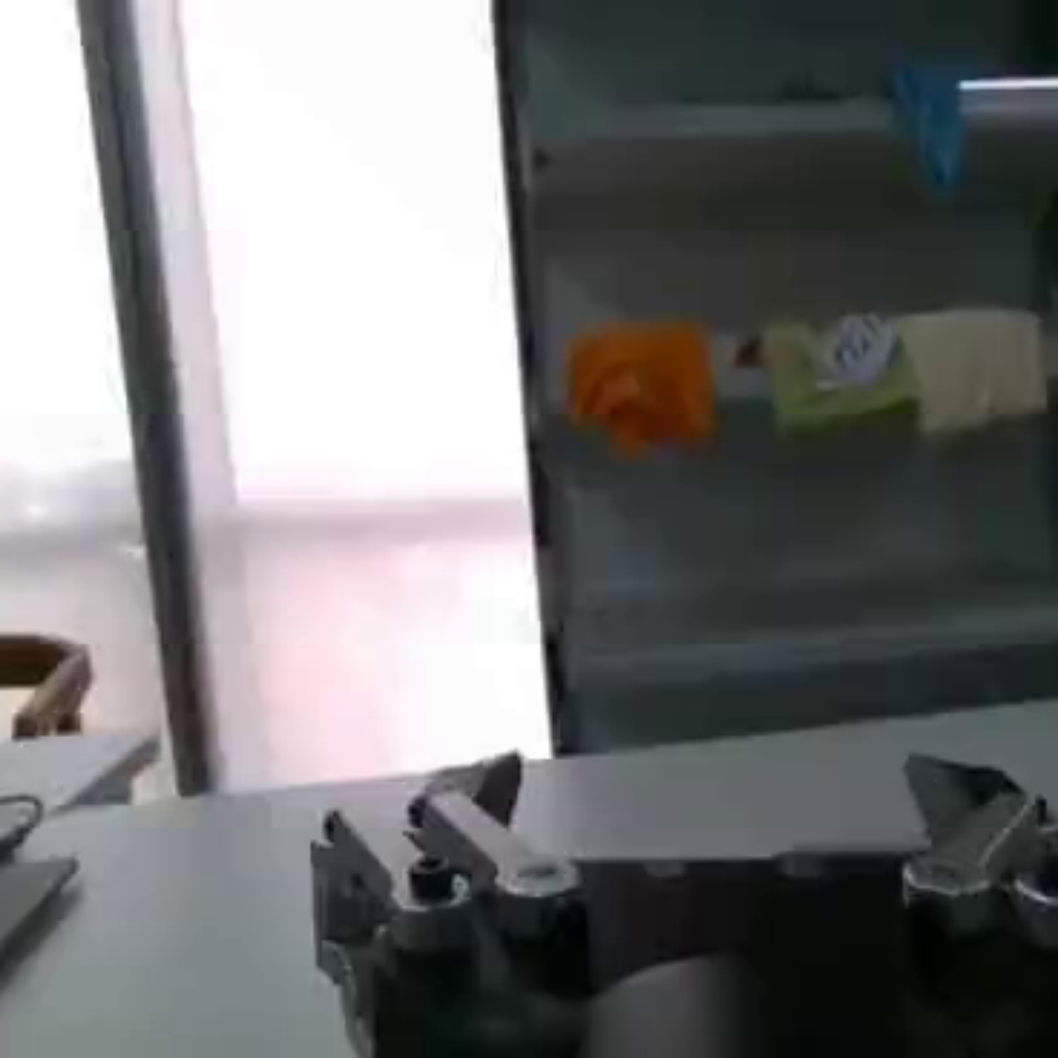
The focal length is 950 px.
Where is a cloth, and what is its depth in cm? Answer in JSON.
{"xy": [973, 346], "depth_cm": 126.0}
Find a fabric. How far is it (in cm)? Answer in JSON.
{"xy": [838, 369], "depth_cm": 123.3}
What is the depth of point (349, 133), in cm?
168.3
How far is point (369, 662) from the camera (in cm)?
177.4
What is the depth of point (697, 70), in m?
1.579
